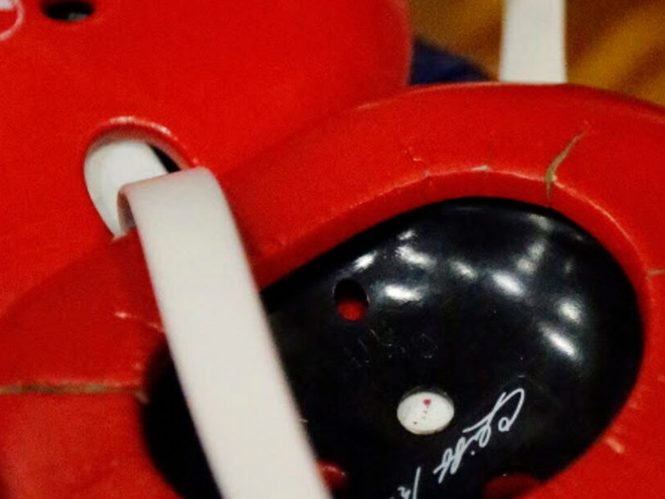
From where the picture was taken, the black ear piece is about 29.7 cm away.
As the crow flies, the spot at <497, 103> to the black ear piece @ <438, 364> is 3.7 cm.
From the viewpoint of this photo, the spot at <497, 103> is 30.5 cm away.
